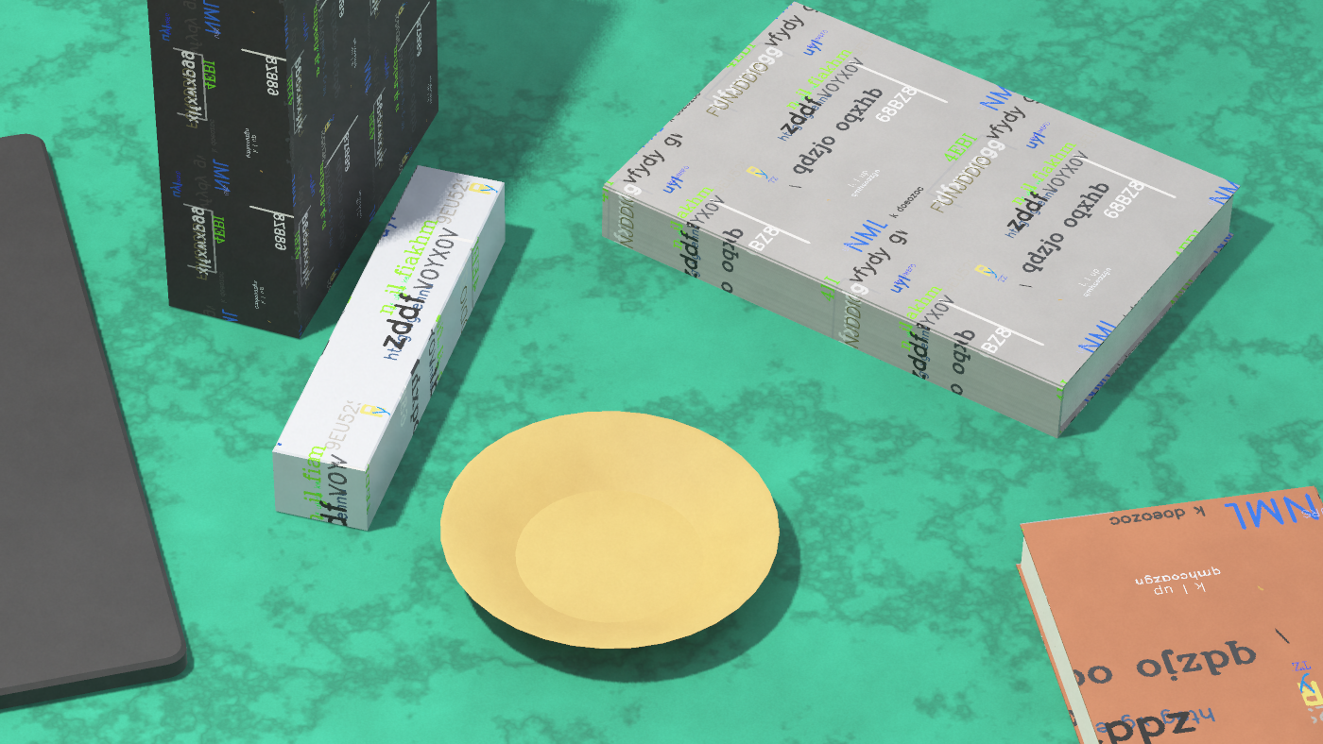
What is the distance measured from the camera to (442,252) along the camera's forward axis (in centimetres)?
207.2

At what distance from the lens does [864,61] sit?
2.185 metres

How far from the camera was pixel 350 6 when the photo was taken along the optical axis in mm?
2038

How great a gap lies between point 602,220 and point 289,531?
23.3cm

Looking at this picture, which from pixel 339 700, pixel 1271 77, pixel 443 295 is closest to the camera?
pixel 339 700

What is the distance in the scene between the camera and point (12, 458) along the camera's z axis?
78.97 inches

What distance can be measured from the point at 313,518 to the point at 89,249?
0.205 meters

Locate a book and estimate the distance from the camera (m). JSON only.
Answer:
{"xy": [921, 216], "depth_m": 2.105}

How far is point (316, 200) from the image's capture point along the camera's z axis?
2057 mm

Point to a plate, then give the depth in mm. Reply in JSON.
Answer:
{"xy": [609, 530], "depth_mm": 1992}

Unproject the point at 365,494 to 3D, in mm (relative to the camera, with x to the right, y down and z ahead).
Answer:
(-124, 51, 1979)

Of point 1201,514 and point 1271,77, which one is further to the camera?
point 1271,77

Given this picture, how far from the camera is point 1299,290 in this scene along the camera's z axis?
2.118 metres

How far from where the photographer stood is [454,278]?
2059 mm

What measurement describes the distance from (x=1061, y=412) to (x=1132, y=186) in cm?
13.9

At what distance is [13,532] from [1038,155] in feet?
1.639

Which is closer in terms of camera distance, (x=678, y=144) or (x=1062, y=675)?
(x=1062, y=675)

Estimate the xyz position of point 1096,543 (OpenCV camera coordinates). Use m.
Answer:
(0.181, 0.071, 1.961)

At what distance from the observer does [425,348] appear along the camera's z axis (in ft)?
6.655
